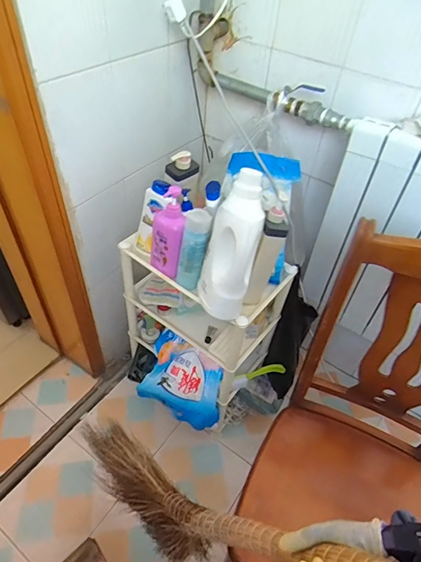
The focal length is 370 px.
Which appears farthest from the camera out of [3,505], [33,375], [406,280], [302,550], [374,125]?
[33,375]

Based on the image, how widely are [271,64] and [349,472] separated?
1047 millimetres

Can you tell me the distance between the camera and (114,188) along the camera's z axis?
1.07m

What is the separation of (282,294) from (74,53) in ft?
2.56

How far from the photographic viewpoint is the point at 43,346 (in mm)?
1473

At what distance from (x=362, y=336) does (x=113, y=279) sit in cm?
84.4

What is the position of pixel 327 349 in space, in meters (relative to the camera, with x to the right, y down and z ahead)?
(0.452, 0.262, 1.442)

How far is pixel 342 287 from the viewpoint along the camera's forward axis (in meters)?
0.78

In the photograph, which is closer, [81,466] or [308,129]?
[308,129]

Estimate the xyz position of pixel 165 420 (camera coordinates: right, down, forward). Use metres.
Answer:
(-0.158, 0.494, 1.325)

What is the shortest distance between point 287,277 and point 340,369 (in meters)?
0.68

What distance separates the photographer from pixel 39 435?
4.156 ft

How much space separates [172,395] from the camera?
46.08 inches

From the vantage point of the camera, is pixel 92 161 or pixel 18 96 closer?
pixel 18 96

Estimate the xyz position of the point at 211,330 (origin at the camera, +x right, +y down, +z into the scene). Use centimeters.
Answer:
(0.2, 14.4, 109.0)

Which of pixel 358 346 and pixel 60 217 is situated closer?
pixel 60 217

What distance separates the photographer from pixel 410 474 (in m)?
0.88

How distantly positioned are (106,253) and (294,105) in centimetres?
68.2

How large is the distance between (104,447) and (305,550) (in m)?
0.61

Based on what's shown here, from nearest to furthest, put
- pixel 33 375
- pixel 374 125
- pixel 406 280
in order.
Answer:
pixel 406 280 < pixel 374 125 < pixel 33 375

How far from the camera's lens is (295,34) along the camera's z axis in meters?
1.10

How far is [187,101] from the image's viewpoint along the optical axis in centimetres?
110.9

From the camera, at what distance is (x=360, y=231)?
656 mm
